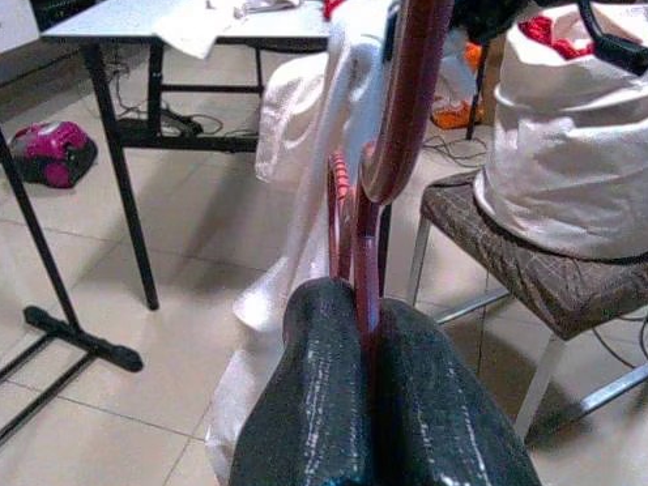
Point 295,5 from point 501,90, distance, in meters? Approx. 0.453 m
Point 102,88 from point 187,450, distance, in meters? Approx. 0.732 m
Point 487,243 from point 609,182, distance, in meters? Approx. 0.251 m
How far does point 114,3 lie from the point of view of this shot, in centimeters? Approx. 113.6 cm
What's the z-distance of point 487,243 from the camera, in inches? Approx. 38.6 in
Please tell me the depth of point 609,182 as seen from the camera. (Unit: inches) Approx. 30.5 in
